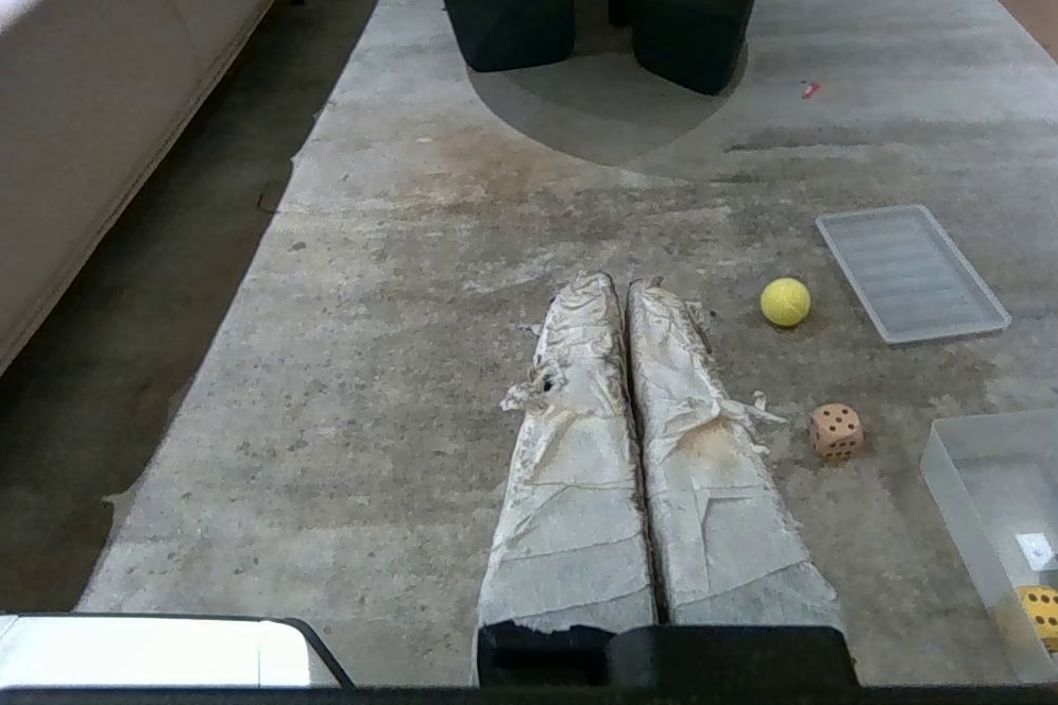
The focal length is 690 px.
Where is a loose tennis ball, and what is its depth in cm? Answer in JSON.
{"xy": [784, 301], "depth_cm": 92.9}
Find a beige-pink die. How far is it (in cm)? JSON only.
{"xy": [836, 430], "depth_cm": 79.5}
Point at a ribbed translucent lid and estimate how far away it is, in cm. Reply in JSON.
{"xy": [909, 272], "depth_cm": 101.8}
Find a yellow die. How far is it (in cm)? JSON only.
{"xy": [1047, 615], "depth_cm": 64.2}
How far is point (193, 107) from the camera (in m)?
1.176
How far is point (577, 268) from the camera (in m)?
1.041
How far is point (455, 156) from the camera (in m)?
1.284
